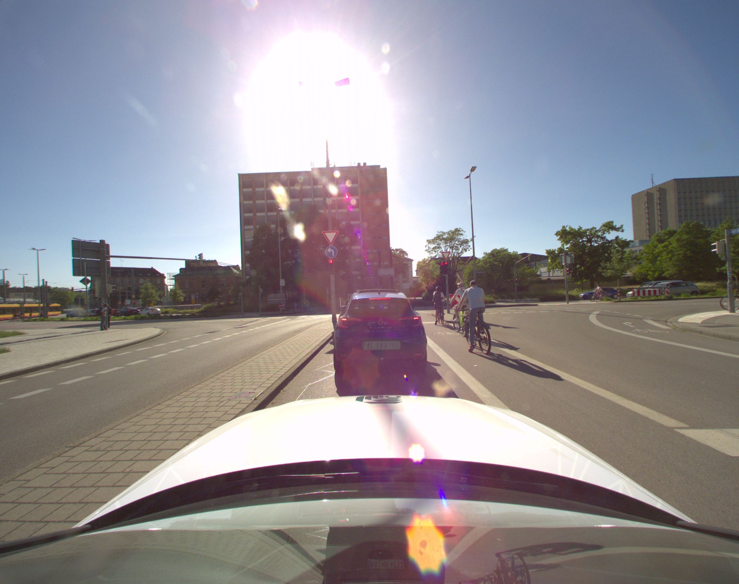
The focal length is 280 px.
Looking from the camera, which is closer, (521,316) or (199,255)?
(521,316)

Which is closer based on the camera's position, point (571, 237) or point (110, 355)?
point (110, 355)

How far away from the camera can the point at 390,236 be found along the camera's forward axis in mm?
79982

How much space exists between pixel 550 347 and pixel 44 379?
11.8 meters

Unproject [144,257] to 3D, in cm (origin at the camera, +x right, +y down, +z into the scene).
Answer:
(-1820, -253, 2186)

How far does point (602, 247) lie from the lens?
136ft

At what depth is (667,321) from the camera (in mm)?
11030

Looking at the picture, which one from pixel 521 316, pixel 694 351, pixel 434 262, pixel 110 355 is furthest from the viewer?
pixel 434 262

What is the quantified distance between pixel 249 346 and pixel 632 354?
991 cm

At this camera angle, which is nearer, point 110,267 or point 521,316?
point 521,316

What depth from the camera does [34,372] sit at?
678cm

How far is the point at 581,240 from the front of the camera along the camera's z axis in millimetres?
46738

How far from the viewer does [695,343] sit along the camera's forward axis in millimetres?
7221

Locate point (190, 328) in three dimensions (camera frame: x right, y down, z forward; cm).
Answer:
(-1106, 228, 1661)

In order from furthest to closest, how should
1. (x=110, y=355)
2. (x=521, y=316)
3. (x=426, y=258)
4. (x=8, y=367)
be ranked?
(x=426, y=258), (x=521, y=316), (x=110, y=355), (x=8, y=367)

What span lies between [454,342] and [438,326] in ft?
12.7

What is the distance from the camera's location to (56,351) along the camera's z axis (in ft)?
32.2

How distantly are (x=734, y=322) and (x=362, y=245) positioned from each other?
73.4 m

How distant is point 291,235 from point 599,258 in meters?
50.5

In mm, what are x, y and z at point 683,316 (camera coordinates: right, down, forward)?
(13118, 1089, 11758)

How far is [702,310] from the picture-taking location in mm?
12746

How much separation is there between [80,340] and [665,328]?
79.7 ft

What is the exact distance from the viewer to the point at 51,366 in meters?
7.39
